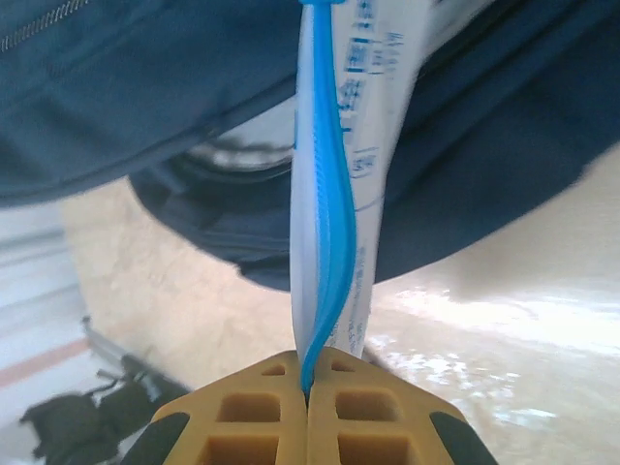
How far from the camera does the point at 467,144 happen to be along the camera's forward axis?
0.534 ft

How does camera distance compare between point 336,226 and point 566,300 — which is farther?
point 566,300

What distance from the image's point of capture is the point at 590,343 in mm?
154

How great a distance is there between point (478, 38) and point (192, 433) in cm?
15.6

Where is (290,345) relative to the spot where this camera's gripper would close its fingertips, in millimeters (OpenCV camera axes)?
(-18, 52, 199)

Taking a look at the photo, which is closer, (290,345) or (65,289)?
(290,345)

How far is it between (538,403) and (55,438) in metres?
0.491

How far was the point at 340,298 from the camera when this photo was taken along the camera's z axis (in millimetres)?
67

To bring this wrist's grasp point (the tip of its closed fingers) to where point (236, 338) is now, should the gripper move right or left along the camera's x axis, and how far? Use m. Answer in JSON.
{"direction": "left", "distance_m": 0.070}

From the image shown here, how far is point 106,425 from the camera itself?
1.528 feet

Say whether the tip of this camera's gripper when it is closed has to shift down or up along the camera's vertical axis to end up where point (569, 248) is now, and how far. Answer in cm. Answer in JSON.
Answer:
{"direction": "up", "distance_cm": 2.9}

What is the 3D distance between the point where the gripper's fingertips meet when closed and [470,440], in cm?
4.4

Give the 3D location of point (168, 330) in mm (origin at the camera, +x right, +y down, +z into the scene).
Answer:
(-173, 120, 453)

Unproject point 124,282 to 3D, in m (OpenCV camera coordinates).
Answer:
(-0.258, 0.070, 0.518)

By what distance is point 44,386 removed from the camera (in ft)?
2.245

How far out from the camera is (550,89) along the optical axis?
0.455 feet

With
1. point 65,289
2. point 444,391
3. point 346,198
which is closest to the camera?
point 346,198

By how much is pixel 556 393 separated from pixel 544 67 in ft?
0.456

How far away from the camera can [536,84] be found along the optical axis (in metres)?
0.141

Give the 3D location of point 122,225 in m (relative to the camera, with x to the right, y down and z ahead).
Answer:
(-0.236, -0.008, 0.468)

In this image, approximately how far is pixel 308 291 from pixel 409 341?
0.165 meters

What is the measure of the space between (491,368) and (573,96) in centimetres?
12.8

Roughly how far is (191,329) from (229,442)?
0.374 meters

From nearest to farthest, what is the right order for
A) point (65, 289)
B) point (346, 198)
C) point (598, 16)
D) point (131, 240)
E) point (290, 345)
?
1. point (346, 198)
2. point (598, 16)
3. point (290, 345)
4. point (131, 240)
5. point (65, 289)

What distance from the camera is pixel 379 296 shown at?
0.733ft

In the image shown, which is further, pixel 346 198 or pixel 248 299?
pixel 248 299

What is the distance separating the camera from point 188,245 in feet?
1.186
